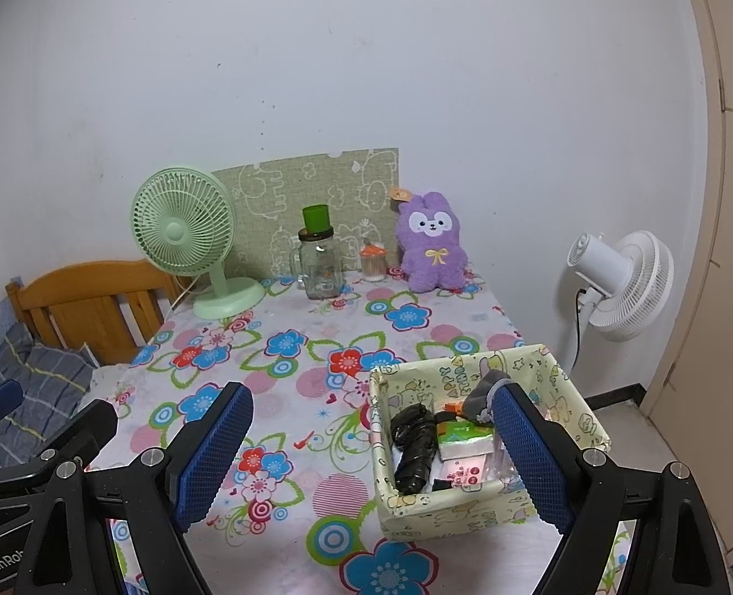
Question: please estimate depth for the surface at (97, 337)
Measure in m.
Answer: 0.862

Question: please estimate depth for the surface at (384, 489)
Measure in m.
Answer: 0.213

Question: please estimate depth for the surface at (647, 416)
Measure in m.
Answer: 0.997

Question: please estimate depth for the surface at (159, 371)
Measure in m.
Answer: 0.508

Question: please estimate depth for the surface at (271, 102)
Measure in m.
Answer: 0.633

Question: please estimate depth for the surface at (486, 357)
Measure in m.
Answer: 0.333

